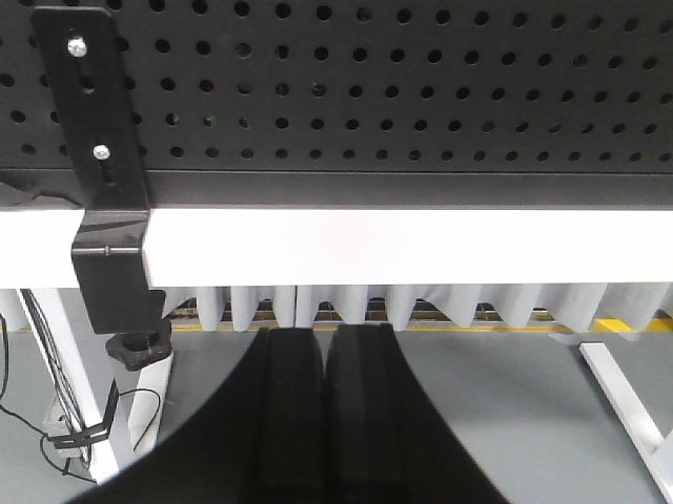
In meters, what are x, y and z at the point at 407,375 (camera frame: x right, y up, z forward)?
(0.015, -0.027, 0.095)

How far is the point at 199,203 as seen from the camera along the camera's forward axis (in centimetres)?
27.2

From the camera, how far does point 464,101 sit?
24.4 cm

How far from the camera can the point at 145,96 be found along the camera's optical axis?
0.767 ft

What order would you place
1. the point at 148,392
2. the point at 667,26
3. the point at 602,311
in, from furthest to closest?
the point at 602,311 > the point at 148,392 > the point at 667,26

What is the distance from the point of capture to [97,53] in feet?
0.710

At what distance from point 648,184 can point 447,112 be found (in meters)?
0.129

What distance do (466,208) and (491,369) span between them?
110.0cm

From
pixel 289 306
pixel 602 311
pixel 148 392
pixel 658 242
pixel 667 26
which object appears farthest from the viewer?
pixel 602 311

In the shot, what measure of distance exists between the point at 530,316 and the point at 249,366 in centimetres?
142.0

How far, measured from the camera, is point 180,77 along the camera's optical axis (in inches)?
9.02

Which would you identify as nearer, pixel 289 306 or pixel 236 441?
pixel 236 441

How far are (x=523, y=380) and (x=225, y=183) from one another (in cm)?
117.9

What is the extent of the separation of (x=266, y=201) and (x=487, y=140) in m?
0.116

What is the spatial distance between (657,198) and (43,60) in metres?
0.317

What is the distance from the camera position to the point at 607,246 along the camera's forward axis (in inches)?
10.58

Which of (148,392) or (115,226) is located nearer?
(115,226)

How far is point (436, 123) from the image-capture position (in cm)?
24.9

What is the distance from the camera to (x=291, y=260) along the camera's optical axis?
257 millimetres

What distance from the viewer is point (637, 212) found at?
0.938ft

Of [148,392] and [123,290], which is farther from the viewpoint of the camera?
[148,392]

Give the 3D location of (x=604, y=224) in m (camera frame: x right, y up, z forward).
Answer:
(0.149, 0.003, 0.279)

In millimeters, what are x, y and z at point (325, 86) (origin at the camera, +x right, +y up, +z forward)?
(0, 65, 235)
